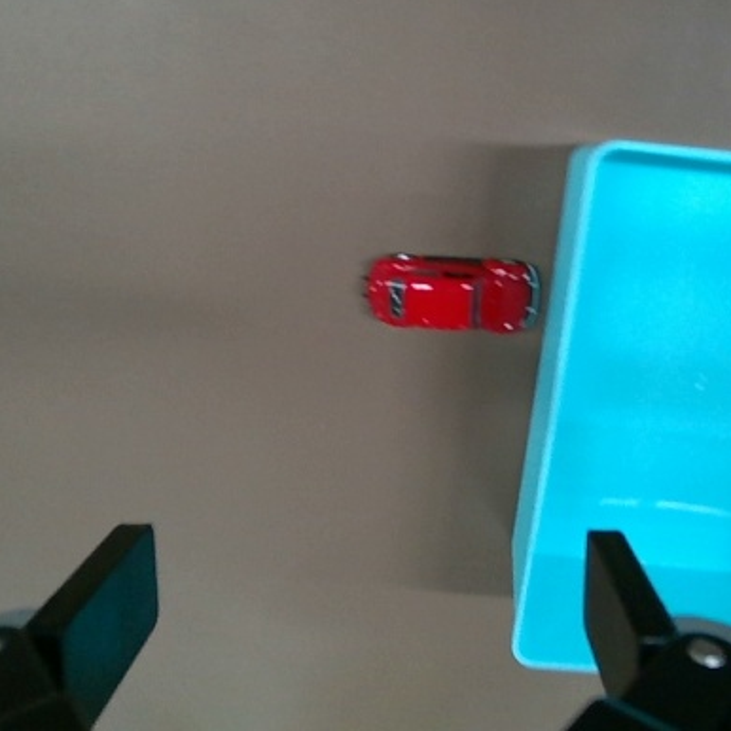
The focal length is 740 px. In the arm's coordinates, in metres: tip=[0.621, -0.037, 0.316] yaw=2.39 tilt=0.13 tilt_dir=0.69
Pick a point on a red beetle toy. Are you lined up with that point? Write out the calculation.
Red beetle toy: at (413, 290)
Where the gripper would land: (409, 264)
Error right in the image ≈ 0.002 m
Error up in the image ≈ -0.013 m
Image right, in the arm's axes = (cos(yaw), sin(yaw)) = (cos(2.39), sin(2.39)) = (-0.731, 0.683)
Image up, in the arm's axes = (-sin(yaw), cos(yaw)) = (-0.683, -0.731)
Move = error right × image right + error up × image up = 0.002 × (-0.731, 0.683) + (-0.013) × (-0.683, -0.731) = (0.007, 0.011) m
Target = tip + move = (0.621, -0.037) + (0.007, 0.011) = (0.628, -0.026) m
Distance to move = √(0.007² + 0.011²) = 0.013 m
Lined up (within 0.02 m)? 0.013 < 0.02, so yes
